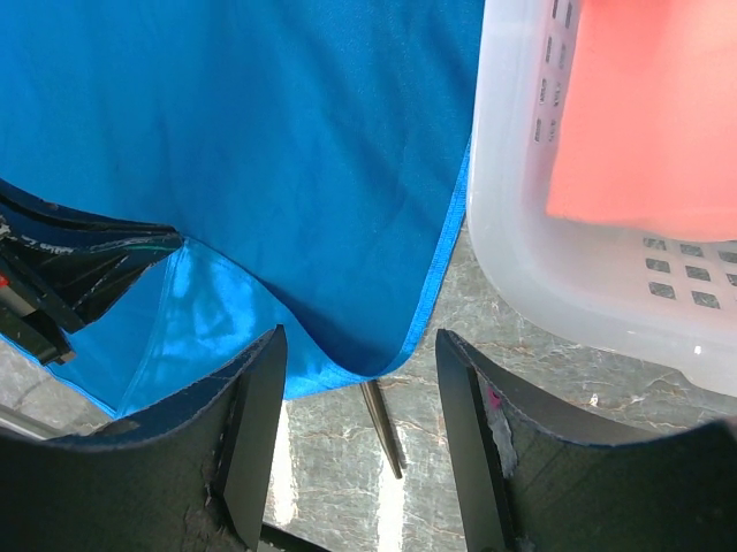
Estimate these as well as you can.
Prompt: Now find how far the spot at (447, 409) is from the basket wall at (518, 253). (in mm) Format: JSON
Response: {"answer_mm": 49}

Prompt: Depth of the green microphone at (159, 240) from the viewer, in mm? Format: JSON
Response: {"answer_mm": null}

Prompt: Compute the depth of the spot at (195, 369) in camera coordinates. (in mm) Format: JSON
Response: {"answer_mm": 353}

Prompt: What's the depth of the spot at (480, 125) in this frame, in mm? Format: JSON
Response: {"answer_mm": 117}

